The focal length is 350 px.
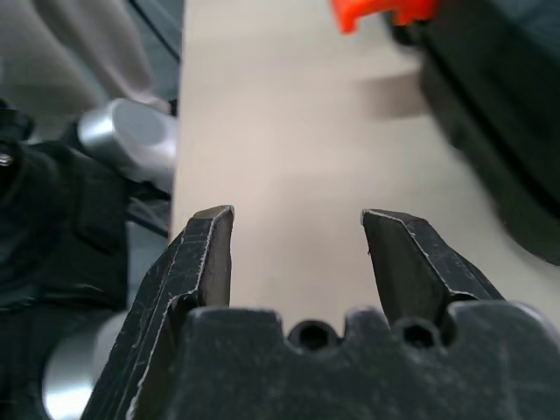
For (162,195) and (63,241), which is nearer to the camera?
(63,241)

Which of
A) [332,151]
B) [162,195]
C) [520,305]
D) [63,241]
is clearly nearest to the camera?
[520,305]

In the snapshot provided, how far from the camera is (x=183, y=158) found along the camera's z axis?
0.581ft

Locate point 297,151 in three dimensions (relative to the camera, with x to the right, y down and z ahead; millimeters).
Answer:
(10, -27, 165)

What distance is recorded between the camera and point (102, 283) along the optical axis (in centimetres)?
27.7

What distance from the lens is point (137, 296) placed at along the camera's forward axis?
64mm

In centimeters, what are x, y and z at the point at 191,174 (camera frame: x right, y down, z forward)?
(-4.2, -1.7, 17.1)

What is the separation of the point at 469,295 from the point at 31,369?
28.5 cm

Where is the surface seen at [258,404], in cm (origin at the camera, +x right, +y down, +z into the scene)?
(-0.2, 2.8, 4.8)

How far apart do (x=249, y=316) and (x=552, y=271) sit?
0.390 feet

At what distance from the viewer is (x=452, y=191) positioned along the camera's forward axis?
13.8cm

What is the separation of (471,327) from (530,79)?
8.4cm

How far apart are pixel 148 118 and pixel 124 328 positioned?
358mm

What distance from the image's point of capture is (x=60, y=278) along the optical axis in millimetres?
249

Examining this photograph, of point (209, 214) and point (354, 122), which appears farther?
point (354, 122)

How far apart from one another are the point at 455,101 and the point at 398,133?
0.028m

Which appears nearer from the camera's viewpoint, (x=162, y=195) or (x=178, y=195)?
(x=178, y=195)

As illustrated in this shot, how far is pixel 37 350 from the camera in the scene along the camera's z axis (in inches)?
9.42

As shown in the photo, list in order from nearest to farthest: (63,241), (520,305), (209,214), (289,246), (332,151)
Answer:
(520,305), (209,214), (289,246), (332,151), (63,241)

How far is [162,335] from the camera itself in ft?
0.194

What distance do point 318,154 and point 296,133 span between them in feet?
0.059

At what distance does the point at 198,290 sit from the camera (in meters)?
0.063

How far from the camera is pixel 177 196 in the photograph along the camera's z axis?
6.53 inches
